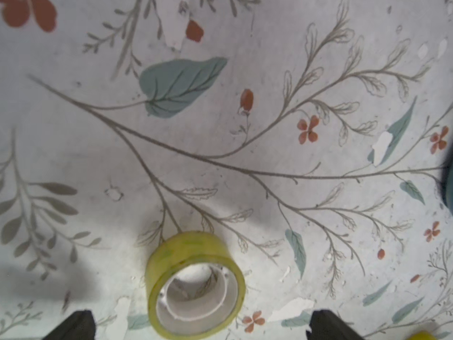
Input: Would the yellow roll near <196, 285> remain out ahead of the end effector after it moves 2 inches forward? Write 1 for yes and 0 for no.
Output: 0
